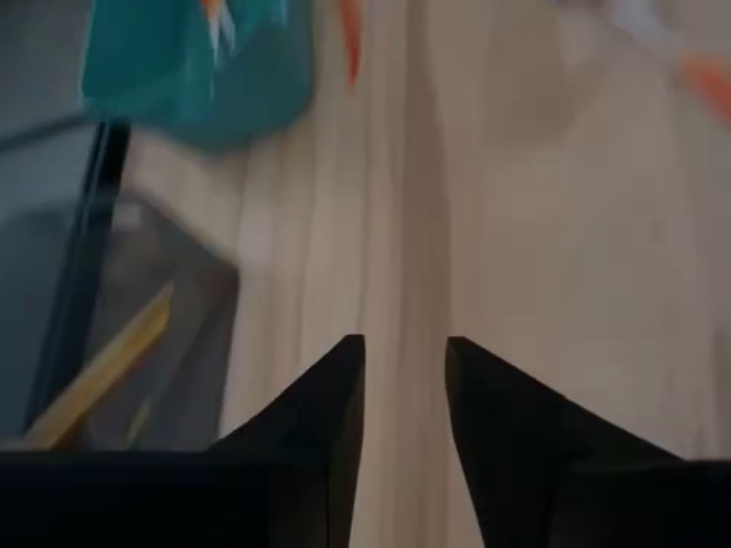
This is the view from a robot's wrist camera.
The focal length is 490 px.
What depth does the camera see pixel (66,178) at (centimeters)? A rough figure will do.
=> Close to 198 centimeters.
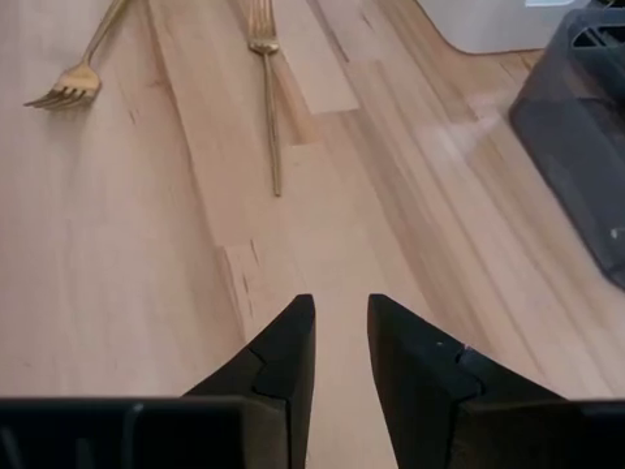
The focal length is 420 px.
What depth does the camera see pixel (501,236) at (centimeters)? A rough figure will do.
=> Close to 29 centimeters.
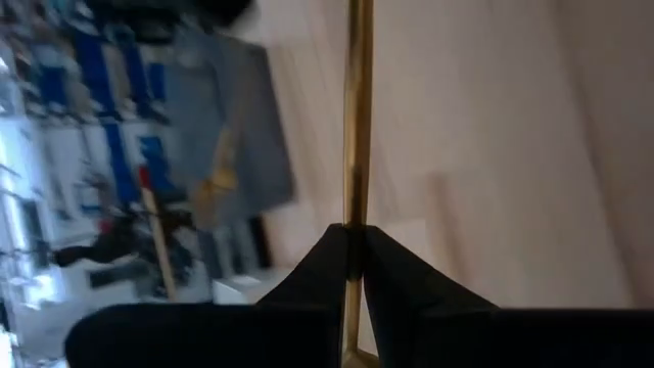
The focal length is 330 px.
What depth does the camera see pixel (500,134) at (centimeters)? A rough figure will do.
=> Close to 16 centimeters.
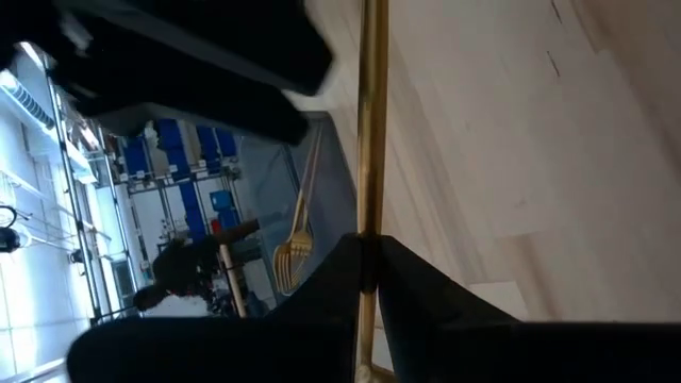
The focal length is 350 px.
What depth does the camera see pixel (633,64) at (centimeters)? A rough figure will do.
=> Close to 13 centimeters.
